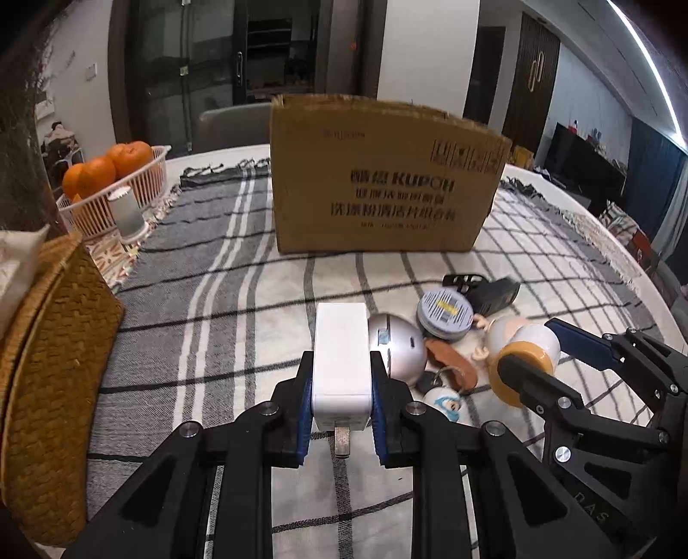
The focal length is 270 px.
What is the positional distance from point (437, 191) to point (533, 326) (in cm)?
15.5

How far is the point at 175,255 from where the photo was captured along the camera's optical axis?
0.855 feet

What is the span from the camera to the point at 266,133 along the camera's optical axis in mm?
583

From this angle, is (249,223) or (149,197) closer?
(249,223)

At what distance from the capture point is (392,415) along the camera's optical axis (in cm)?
7.6

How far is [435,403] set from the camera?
147 mm

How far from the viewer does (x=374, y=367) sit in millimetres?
104

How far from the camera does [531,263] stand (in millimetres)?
305

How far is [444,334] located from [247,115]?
696mm

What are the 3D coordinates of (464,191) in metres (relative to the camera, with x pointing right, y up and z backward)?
(0.123, 0.100, -0.230)

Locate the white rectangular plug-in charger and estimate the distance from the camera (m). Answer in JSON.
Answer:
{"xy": [342, 357], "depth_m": 0.102}

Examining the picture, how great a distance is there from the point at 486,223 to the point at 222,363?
0.403 m

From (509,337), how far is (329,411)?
163 mm

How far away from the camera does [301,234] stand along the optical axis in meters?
0.250

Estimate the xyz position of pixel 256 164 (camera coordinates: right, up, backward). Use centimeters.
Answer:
(-16.7, 25.5, -46.4)

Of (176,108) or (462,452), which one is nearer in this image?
(462,452)

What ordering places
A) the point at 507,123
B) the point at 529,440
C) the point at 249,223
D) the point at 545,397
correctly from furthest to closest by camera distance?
1. the point at 507,123
2. the point at 249,223
3. the point at 529,440
4. the point at 545,397

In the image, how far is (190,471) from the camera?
4.7 centimetres
